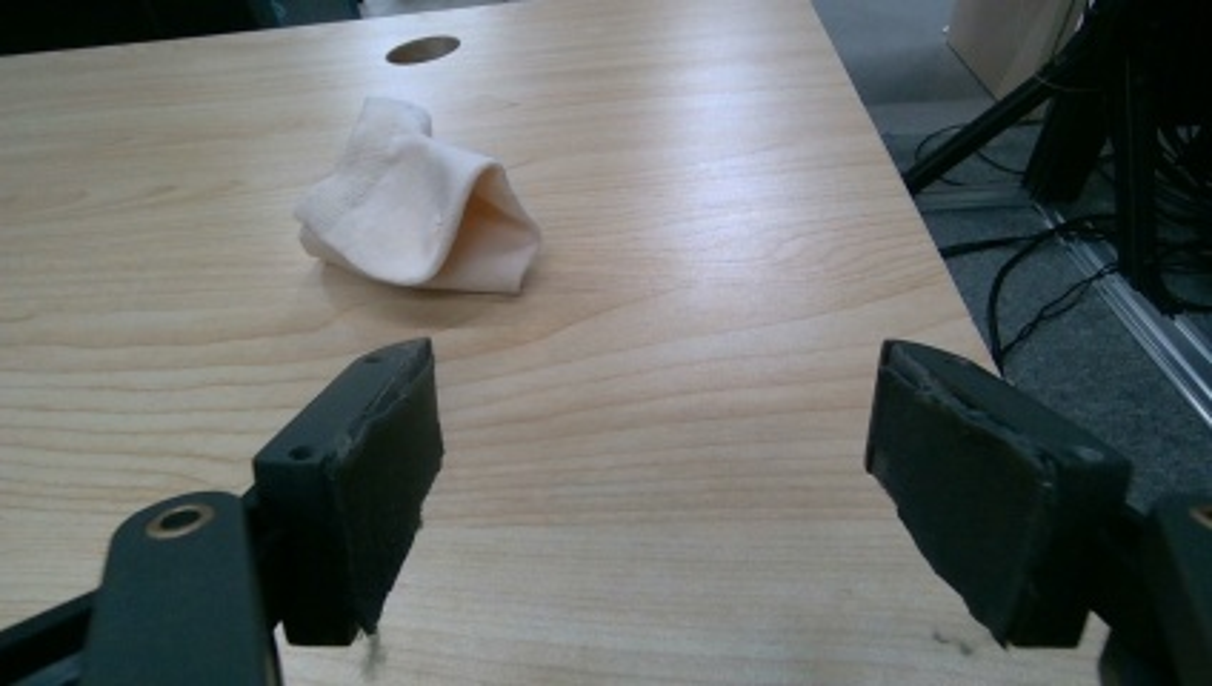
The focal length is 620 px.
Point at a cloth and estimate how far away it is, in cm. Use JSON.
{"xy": [415, 218], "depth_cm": 21.0}
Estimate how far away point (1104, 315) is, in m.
1.05
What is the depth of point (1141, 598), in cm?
5.9
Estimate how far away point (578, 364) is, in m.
0.19
